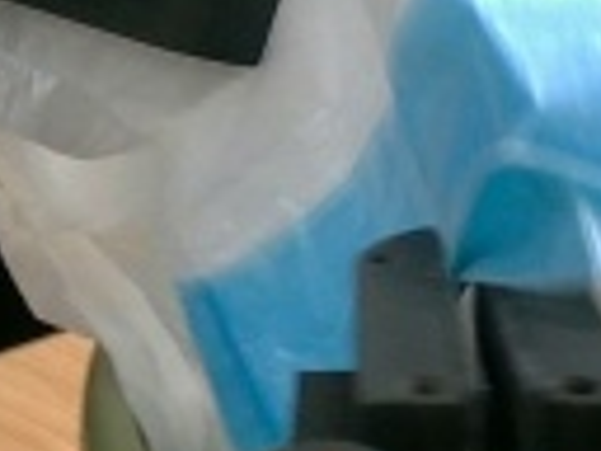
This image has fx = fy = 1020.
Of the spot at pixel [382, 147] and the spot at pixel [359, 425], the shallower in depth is the spot at pixel [359, 425].
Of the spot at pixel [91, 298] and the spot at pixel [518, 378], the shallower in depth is the spot at pixel [518, 378].
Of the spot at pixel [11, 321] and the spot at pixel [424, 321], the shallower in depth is the spot at pixel [424, 321].
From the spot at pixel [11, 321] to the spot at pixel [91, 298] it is 136 cm.
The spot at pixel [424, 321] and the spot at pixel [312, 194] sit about 4 cm from each other.
